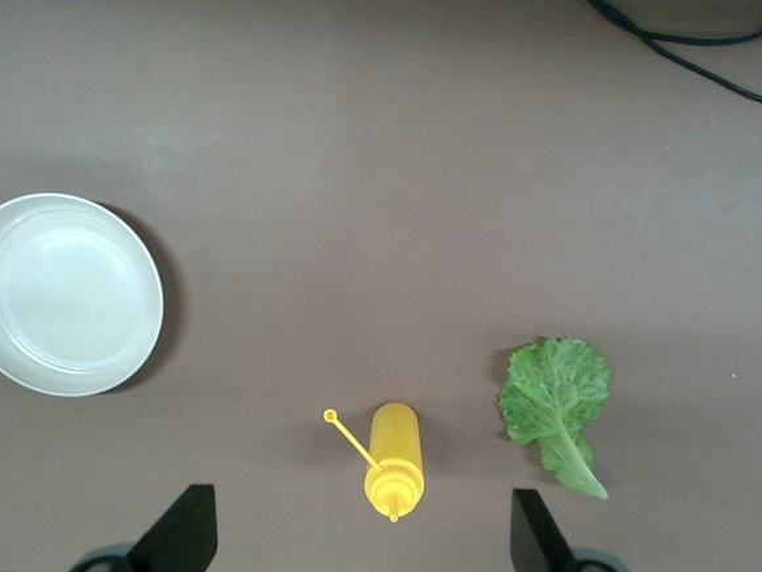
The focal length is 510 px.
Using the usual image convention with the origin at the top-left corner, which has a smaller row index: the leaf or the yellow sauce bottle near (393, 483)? the leaf
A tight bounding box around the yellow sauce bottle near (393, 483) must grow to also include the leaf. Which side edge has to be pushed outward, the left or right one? right
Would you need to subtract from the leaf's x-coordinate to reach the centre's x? yes
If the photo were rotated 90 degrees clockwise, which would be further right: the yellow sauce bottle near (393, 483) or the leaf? the leaf
